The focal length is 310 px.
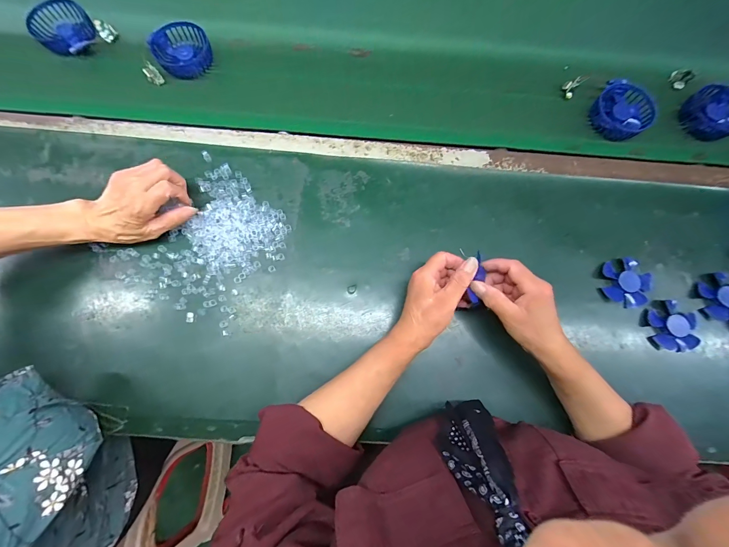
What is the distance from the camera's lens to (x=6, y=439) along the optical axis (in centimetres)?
28.0

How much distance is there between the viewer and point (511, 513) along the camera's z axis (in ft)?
0.695

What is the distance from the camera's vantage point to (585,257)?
18.20 inches

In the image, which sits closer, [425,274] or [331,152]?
[425,274]

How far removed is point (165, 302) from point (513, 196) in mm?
527

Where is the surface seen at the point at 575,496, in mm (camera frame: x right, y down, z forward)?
(166, 176, 241)

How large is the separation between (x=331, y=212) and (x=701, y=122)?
0.667m

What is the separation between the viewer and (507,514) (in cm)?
21.4

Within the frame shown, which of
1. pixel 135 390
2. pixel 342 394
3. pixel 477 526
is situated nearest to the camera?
pixel 477 526

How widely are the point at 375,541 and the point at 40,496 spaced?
0.319 meters

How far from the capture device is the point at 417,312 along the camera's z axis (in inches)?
14.02

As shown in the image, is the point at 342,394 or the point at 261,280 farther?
the point at 261,280

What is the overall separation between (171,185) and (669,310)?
0.704 metres

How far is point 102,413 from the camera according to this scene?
1.267ft

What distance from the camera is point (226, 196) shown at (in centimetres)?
45.2

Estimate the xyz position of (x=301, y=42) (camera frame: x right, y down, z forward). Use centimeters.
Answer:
(-14.5, -53.3, 71.0)

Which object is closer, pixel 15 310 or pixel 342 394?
pixel 342 394

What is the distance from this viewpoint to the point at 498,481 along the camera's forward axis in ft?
0.767

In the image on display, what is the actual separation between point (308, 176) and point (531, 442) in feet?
1.432

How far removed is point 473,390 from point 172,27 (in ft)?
2.406

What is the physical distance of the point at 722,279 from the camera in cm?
44.8

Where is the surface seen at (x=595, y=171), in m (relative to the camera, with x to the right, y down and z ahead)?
(0.360, -0.160, 0.478)

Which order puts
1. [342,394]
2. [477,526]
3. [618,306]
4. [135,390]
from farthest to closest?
[618,306], [135,390], [342,394], [477,526]
